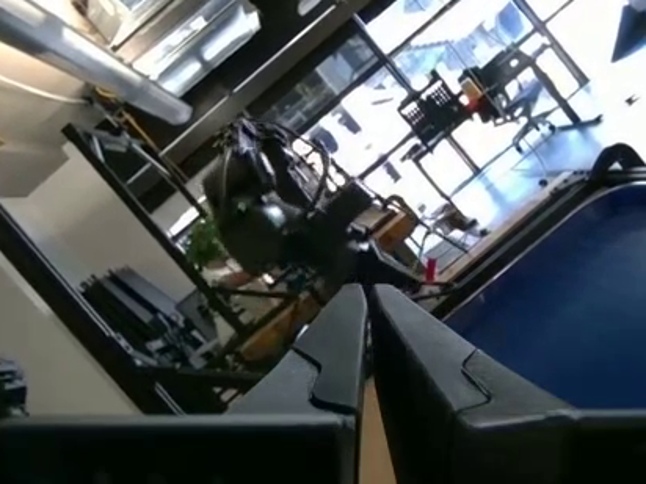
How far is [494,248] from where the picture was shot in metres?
0.798

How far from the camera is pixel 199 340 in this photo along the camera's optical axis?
230.6cm

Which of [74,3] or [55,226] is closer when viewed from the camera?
[74,3]

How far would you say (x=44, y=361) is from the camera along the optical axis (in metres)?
3.469

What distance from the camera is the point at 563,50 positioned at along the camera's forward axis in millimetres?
4402

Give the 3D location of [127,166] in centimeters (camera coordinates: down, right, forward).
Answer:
(-38.0, -98.4, 256.8)

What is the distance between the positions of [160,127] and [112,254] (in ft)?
4.028

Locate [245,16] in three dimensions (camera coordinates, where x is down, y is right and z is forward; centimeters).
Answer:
(-180.4, -61.9, 402.0)

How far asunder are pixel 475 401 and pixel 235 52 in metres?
4.774

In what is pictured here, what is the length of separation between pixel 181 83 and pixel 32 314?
2.020 meters

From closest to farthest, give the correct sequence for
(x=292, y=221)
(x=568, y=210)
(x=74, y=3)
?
(x=292, y=221), (x=568, y=210), (x=74, y=3)

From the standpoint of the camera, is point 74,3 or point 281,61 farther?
point 281,61

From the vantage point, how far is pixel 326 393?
6.3 centimetres

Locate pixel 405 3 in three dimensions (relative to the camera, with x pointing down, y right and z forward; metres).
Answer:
(-2.130, 0.737, 4.479)

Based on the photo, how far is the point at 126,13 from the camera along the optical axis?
3.159 m

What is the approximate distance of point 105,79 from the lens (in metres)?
2.931

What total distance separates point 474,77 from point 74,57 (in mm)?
3230

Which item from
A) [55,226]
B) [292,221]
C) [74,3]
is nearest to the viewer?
[292,221]

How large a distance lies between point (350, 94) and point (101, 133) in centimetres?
267.4

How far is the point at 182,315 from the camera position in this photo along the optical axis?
2.462 m

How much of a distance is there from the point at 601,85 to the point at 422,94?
151.2cm

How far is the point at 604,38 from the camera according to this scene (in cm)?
440.1
